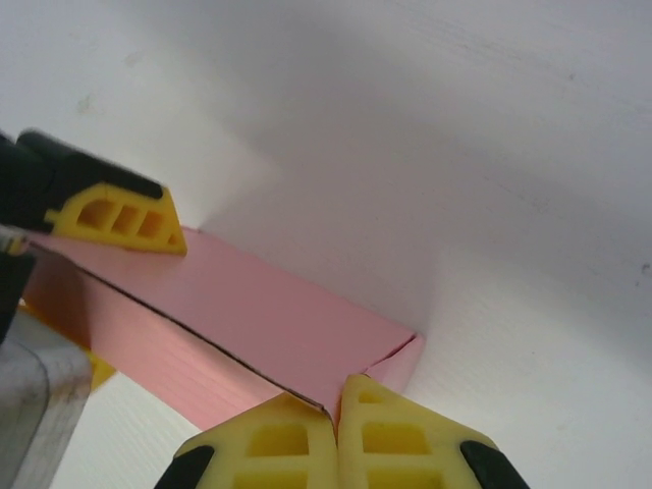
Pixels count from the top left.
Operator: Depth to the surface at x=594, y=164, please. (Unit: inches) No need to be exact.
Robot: roughly 7 inches
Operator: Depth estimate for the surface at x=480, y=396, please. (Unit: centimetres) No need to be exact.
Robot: roughly 18 centimetres
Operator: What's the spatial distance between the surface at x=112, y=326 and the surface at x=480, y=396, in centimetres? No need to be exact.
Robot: roughly 16 centimetres
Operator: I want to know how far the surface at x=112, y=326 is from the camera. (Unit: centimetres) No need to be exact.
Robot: roughly 11 centimetres
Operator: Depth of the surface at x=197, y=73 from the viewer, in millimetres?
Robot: roughly 259 millimetres
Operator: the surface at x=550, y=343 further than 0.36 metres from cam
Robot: no
